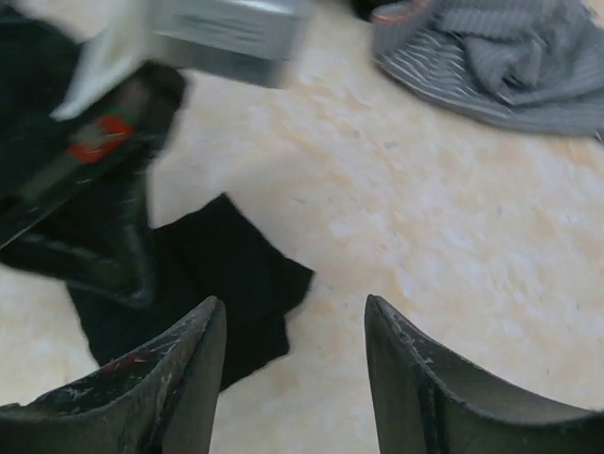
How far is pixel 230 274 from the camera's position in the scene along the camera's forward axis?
26.0 centimetres

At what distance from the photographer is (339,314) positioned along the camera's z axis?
28.6cm

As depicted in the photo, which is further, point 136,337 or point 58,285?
point 58,285

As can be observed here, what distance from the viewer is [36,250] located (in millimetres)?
201

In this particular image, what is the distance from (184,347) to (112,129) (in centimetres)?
7.5

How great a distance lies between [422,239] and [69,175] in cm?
22.8

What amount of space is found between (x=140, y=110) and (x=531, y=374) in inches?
10.94

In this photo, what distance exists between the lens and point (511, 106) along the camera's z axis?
1.172ft

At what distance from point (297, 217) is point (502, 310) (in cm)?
14.9

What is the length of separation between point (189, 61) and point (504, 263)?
0.264m

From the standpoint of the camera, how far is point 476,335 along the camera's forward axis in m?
0.297

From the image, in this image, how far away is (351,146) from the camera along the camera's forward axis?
334 mm

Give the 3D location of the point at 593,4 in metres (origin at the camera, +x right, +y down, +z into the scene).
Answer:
(0.278, -0.211, 0.445)

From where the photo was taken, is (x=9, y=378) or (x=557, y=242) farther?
(x=557, y=242)

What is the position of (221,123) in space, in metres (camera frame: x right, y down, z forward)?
(-0.054, -0.070, 0.322)

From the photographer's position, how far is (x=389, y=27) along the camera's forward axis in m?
0.336

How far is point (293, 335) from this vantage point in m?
0.276

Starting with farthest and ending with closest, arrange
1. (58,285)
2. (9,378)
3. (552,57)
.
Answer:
1. (552,57)
2. (58,285)
3. (9,378)

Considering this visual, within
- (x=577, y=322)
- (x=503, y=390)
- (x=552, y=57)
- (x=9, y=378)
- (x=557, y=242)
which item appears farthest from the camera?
(x=552, y=57)

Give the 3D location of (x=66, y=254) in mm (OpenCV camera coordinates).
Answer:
(-104, 12, 208)

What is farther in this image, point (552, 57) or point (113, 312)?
point (552, 57)

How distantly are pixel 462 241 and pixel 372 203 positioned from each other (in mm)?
68

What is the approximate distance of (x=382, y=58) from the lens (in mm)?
350
